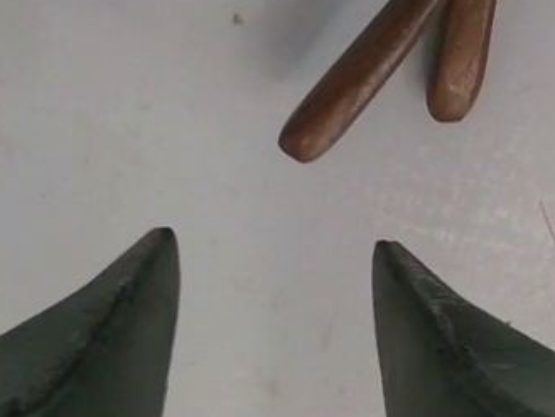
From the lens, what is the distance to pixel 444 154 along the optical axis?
0.599 feet

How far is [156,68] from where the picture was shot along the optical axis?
175 mm

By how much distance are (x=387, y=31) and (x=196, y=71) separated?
51 mm

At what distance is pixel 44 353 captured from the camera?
0.086m

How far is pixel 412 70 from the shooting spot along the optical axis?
6.65 inches

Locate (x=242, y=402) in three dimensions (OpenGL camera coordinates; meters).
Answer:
(-0.012, -0.067, -0.254)

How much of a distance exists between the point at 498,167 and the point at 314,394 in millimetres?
106

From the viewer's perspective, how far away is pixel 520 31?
160 millimetres

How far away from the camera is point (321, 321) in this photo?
22.5 cm

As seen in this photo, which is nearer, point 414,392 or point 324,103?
point 414,392

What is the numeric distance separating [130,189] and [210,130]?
31mm

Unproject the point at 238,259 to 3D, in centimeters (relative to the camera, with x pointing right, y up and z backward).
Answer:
(-1.1, -1.4, -21.2)

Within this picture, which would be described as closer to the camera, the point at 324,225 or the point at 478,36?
the point at 478,36

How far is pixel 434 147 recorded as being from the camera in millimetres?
182

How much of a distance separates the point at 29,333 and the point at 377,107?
0.352 ft

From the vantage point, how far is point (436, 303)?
105 millimetres

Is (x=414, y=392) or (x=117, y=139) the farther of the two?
(x=117, y=139)

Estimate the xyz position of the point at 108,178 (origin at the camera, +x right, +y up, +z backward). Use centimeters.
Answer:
(-4.6, 0.8, -19.7)

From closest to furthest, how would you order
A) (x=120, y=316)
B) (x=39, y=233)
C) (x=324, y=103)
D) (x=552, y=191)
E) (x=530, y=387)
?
(x=530, y=387), (x=120, y=316), (x=324, y=103), (x=552, y=191), (x=39, y=233)

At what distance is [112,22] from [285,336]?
113 millimetres

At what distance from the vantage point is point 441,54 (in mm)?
161

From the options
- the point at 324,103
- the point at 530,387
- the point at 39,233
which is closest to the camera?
the point at 530,387

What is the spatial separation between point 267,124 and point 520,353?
0.107 m
